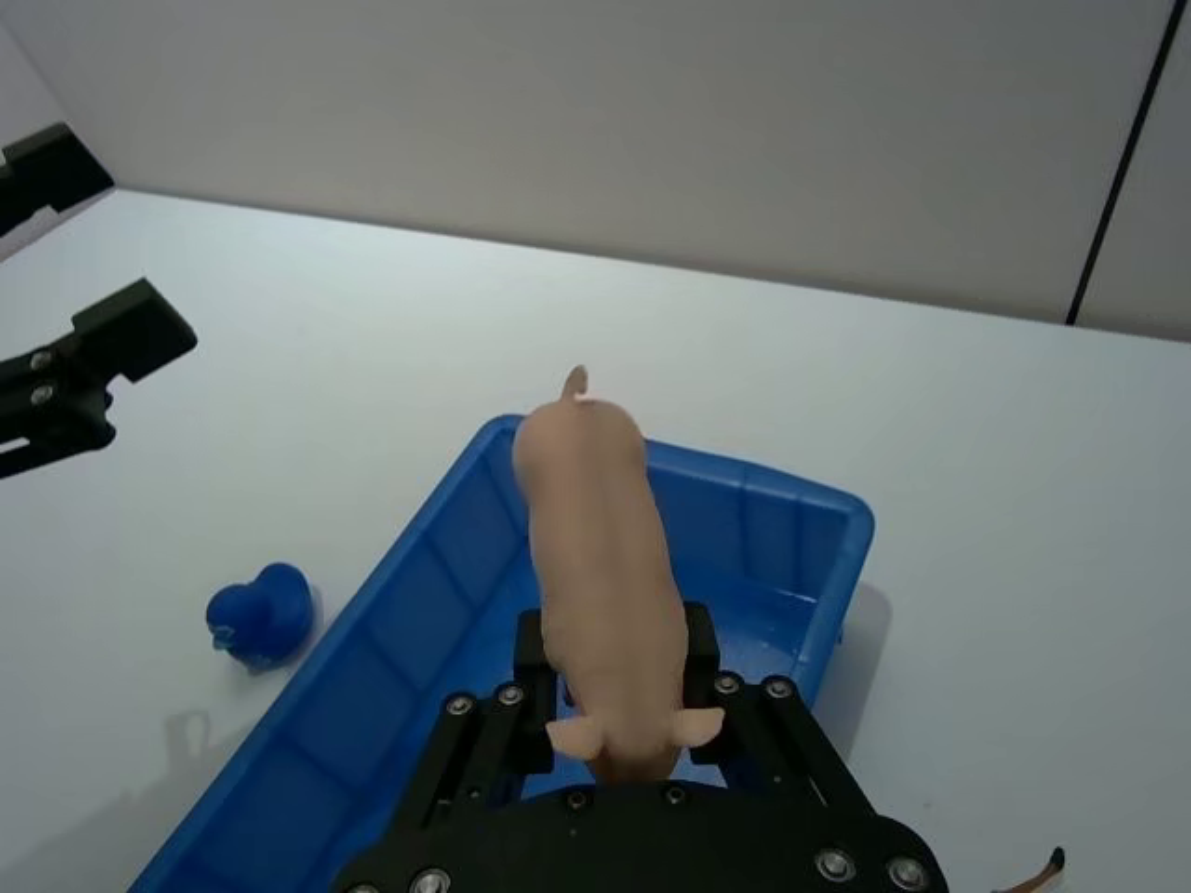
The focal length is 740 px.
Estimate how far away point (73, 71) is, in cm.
74.1
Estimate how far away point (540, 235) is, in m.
0.591
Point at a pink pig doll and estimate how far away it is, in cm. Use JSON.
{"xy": [596, 540], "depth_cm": 15.1}
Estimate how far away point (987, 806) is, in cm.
26.4
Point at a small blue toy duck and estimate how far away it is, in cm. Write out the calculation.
Pixel: (261, 614)
Opposite edges: (246, 583), (286, 663)
Size in the image = √((286 - 246)² + (663 - 583)²) = 89 px
Real size ≈ 4.5 cm
Distance = focal length × real size / size in the image = 740 × 4.5 / 89 = 37.4 cm
